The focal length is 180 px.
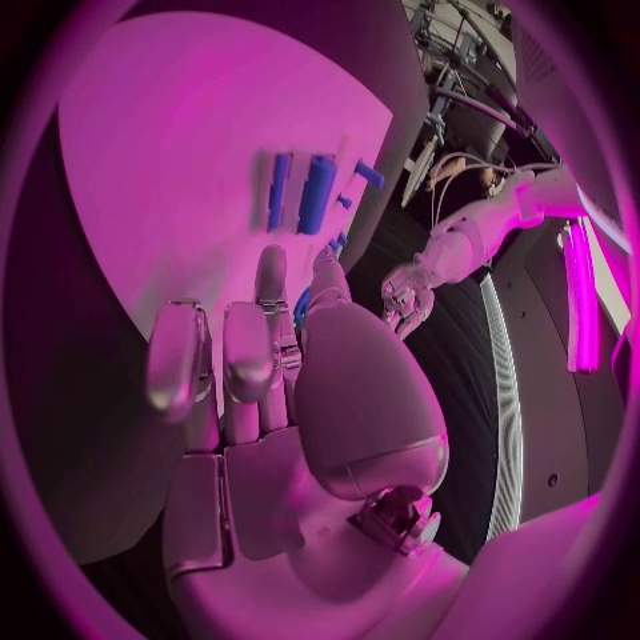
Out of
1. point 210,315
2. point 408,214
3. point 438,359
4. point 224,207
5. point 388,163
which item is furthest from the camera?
point 408,214

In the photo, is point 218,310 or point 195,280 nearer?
point 195,280

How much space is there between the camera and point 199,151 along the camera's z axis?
6.5 centimetres

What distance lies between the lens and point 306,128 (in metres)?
0.113

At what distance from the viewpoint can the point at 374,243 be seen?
5.254 ft

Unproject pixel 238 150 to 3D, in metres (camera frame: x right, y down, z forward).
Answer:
(-0.046, -0.081, 0.083)

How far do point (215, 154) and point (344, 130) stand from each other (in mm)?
147

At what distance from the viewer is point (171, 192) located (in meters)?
0.064

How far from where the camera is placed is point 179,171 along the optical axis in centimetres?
6.2

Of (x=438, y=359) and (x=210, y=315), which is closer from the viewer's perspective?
(x=210, y=315)

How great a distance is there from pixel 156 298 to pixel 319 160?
0.467 ft

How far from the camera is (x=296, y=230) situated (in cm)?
16.4

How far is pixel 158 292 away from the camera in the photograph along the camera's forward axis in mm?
84

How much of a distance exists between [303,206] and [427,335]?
4.586ft

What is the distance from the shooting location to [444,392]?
3.340ft

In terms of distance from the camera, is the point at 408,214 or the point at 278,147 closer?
the point at 278,147

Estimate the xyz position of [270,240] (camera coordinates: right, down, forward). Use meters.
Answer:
(-0.044, -0.062, 0.166)

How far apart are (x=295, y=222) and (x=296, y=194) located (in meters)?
0.024

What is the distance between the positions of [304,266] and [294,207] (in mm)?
129

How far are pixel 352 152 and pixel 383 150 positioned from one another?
15.4 cm

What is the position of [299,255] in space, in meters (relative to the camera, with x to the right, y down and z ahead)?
(-0.021, -0.069, 0.236)

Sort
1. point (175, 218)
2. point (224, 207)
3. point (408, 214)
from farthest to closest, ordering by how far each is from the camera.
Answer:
point (408, 214)
point (224, 207)
point (175, 218)

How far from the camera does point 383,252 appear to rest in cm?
161.1
